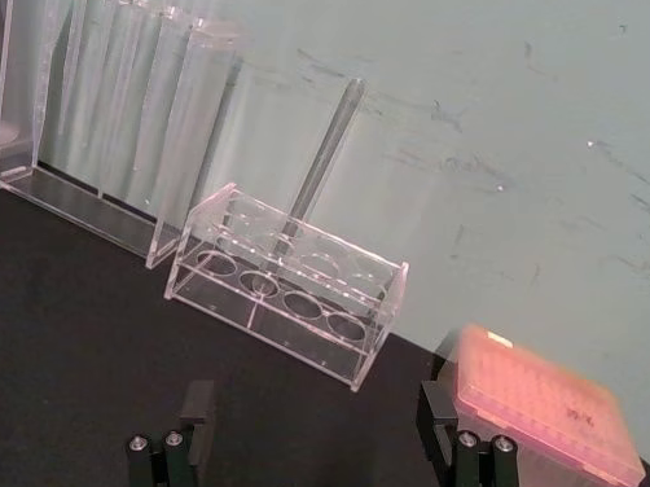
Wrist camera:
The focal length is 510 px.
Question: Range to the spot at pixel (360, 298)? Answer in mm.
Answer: ~405 mm.

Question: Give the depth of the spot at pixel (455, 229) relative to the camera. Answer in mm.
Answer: ~395 mm.

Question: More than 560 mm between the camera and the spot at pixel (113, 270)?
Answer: No.

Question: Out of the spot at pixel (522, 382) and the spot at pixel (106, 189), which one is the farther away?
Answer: The spot at pixel (106, 189).

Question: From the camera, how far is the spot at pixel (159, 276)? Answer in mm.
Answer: ~381 mm.

